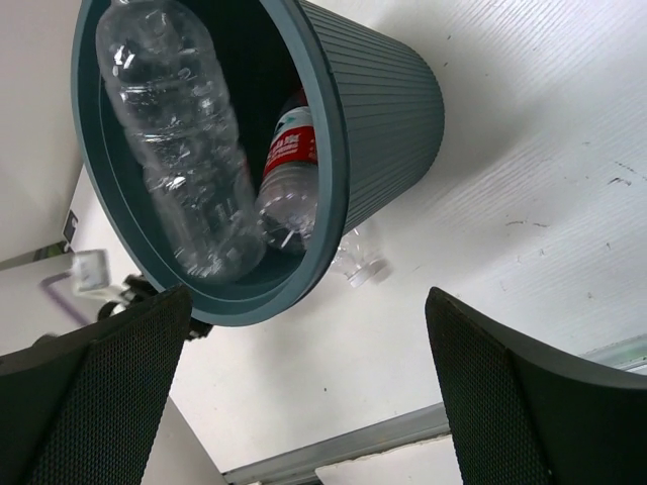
Q1. Compare the depth of the spot at pixel <349, 104> and the spot at pixel <405, 125>. Which is farther? Answer in a sentence.
A1. Comparing how far the spot at pixel <349, 104> and the spot at pixel <405, 125> are from the camera, the farther is the spot at pixel <405, 125>.

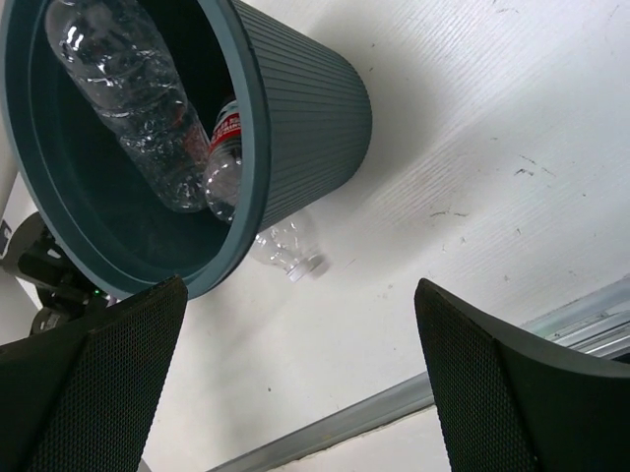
Q2. Compare the depth of the spot at pixel <556, 88> and the spot at pixel <320, 253>. Which is farther? Answer in a sentence.
A2. Comparing how far the spot at pixel <556, 88> and the spot at pixel <320, 253> are from the camera, the farther is the spot at pixel <320, 253>.

